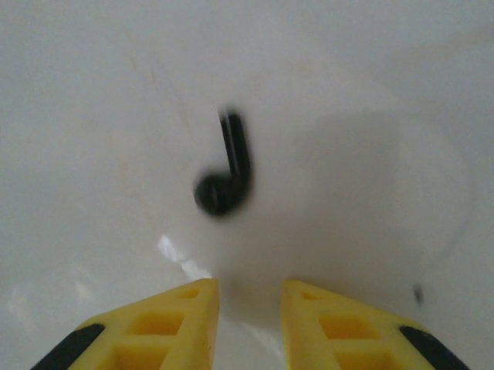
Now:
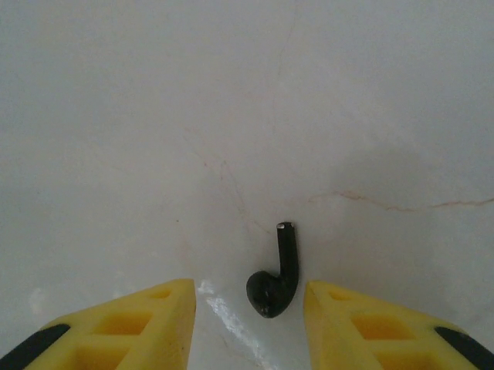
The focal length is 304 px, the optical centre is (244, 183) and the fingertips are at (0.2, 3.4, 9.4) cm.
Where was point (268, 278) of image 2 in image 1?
[217, 181]
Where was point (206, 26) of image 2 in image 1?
out of view
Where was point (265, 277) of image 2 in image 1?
[214, 181]
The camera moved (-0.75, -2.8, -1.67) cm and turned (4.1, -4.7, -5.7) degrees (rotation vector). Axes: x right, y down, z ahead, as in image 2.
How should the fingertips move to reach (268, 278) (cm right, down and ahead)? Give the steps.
In image 1: (217, 181)
Lens distortion: small
With the camera's turn undone = (217, 181) rotated by (-4.1, 4.7, 5.7) degrees = (241, 201)
Parallax in y = 201 − 278 = -77 px
Pixels from centre = 201 − 183 = 18 px
Depth = (focal length × move down − pixels from centre × move ahead) / parallax = (304 × (-2.8) − 18 × (-1.67)) / (-77) = (-851.2 − (-30.06)) / (-77) = -821.14 / (-77) = 10.7 cm
Right of the camera = (x − centre x) × depth / focal length = (268 − 244) × 10.7 / 304 = 0.8 cm
Down from the camera = (y − centre y) × depth / focal length = (278 − 183) × 10.7 / 304 = 3.3 cm
From the fingertips = (right, down, depth) − fingertips = (0.8, 3.3, 10.7) − (0.2, 3.4, 9.4) = (0.6, -0.1, 1.3) cm
Between the fingers? maybe
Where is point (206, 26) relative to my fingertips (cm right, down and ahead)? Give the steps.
In image 1: out of view, so can't triangulate
Depth by eye ≈ 11.9 cm
Right of the camera = (x − centre x) × depth / focal length = (206 − 244) × 11.9 / 304 = -1.5 cm
Down from the camera = (y − centre y) × depth / focal length = (26 − 183) × 11.9 / 304 = -6.1 cm
From the fingertips = (right, down, depth) − fingertips = (-1.5, -6.1, 11.9) − (0.2, 3.4, 9.4) = (-1.7, -9.5, 2.5) cm
Between the fingers? no
